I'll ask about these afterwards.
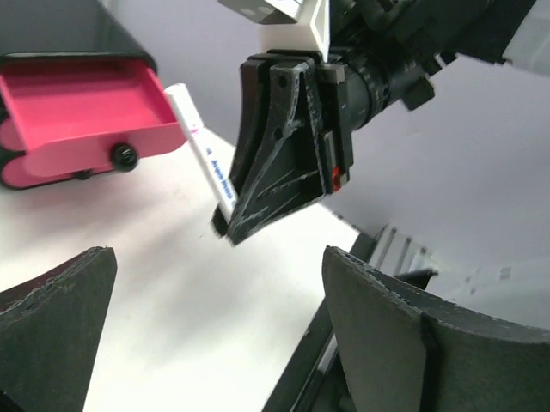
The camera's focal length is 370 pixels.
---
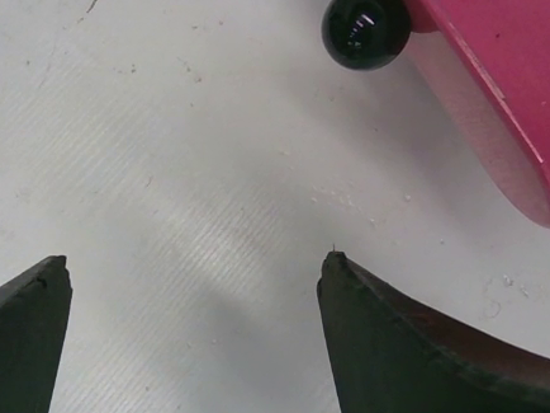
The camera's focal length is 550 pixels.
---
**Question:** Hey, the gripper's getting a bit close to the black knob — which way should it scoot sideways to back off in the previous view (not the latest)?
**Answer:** right

